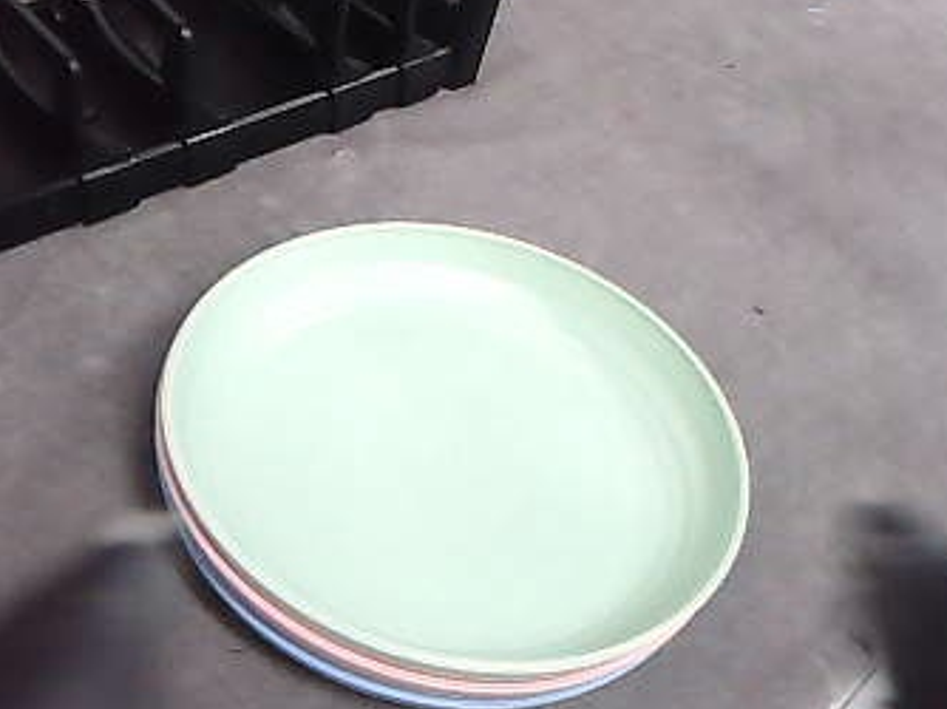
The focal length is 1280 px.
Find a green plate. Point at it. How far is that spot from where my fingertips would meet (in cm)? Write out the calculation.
Where the fingertips would meet: at (523, 549), depth ≈ 12.3 cm
Green plate: at (455, 449), depth ≈ 47.2 cm
Ahead = object depth − fingertip depth = 47.2 − 12.3 = 34.9 cm
Right of the fingertips ≈ -2.2 cm
Down from the fingertips ≈ 4.7 cm
Total distance = √(ahead² + right² + down²) = √(34.9² + (-2.2)² + 4.7²) = 35.3 cm
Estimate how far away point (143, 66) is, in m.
0.552
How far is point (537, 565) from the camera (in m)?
0.445
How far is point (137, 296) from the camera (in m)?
0.495
